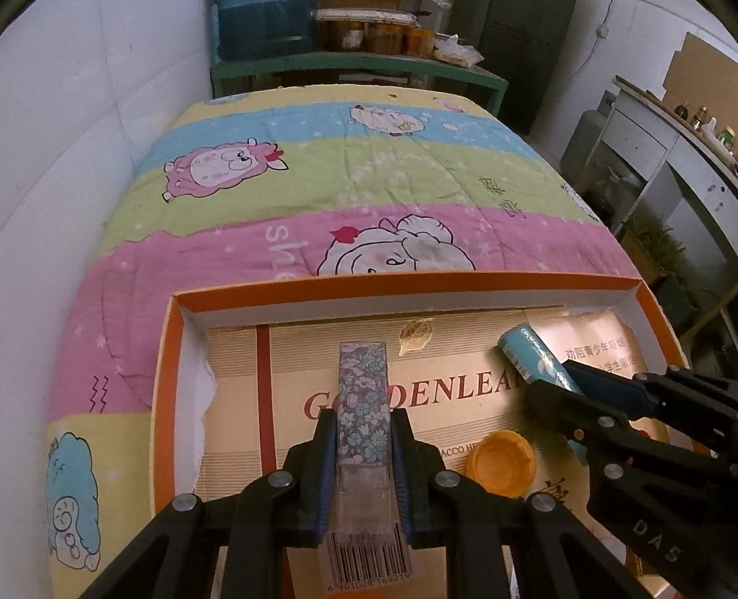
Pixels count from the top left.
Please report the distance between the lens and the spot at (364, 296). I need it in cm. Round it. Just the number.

15

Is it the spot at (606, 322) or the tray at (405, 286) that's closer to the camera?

tray at (405, 286)

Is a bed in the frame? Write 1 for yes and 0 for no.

1

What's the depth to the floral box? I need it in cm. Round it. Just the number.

12

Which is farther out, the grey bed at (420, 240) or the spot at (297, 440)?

Not found

